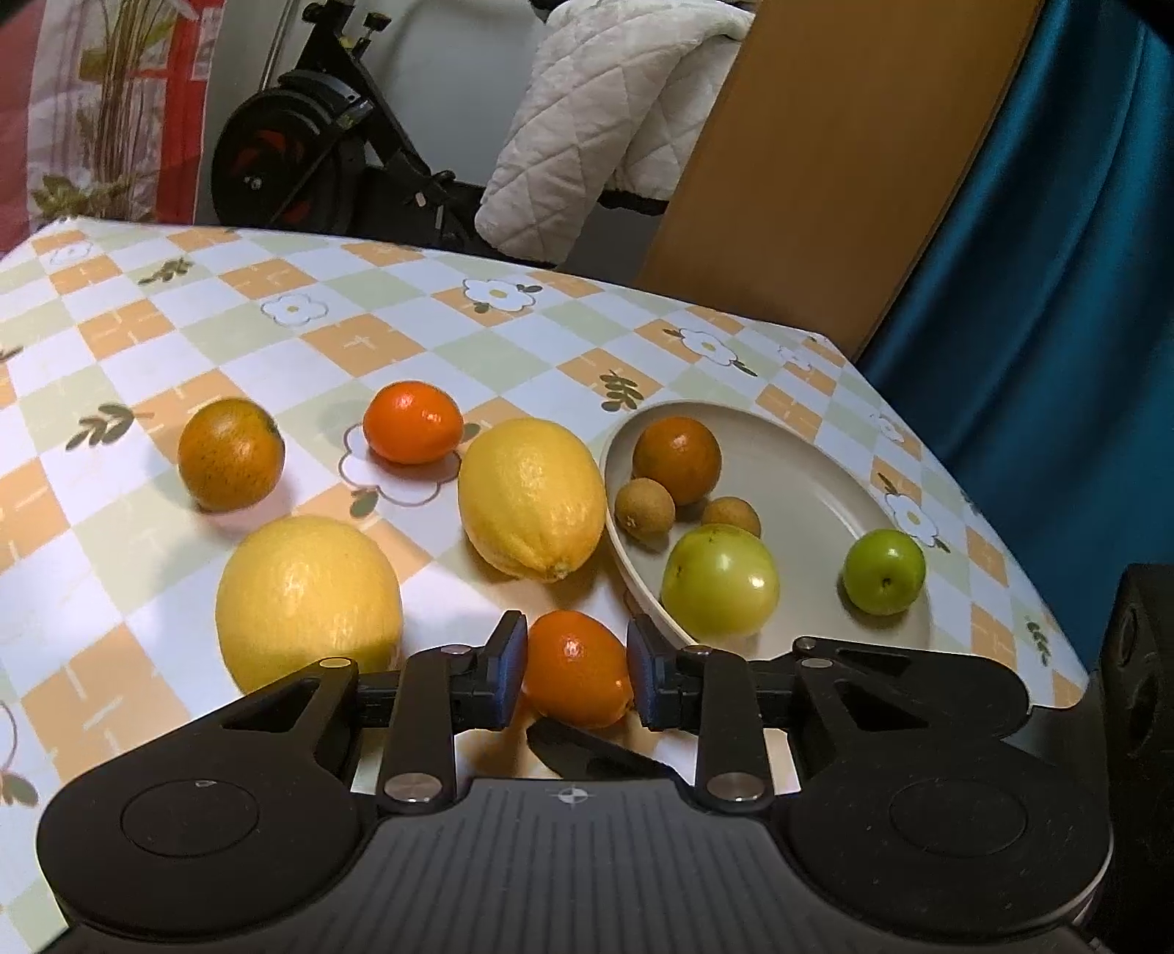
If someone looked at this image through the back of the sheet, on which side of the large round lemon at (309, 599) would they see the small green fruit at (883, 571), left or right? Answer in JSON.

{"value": "left"}

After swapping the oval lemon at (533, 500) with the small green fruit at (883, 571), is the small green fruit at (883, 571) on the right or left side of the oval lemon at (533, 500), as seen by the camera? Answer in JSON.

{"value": "left"}

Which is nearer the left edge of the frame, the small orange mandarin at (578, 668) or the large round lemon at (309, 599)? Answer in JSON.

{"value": "the large round lemon"}

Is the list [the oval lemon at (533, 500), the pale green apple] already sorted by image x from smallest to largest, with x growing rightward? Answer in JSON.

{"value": "yes"}

